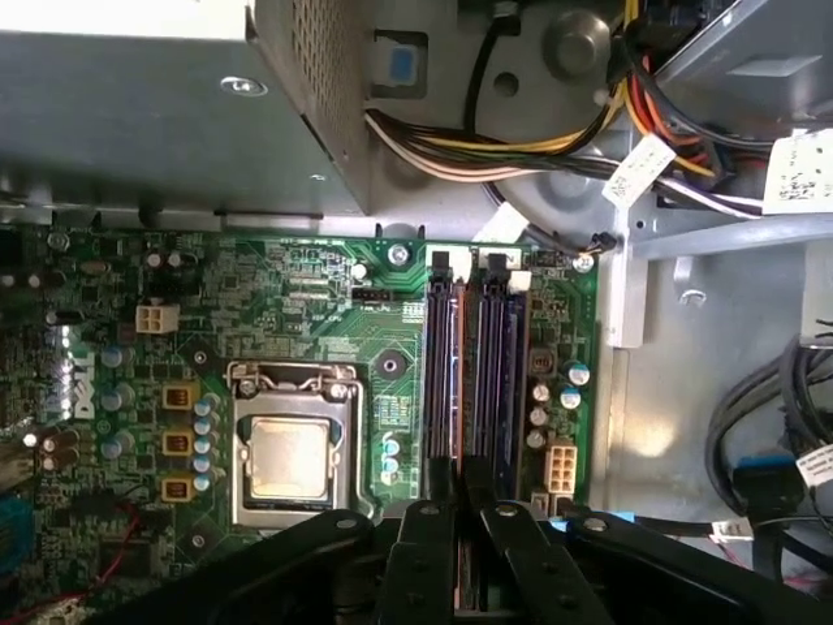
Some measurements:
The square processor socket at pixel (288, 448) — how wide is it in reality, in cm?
3.1 cm or so.
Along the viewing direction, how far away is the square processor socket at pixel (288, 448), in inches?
7.9 in, roughly.
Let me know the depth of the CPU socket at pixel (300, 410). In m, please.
It's roughly 0.200 m from the lens.
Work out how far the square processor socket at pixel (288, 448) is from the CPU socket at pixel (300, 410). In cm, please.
Roughly 1.6 cm in a straight line.
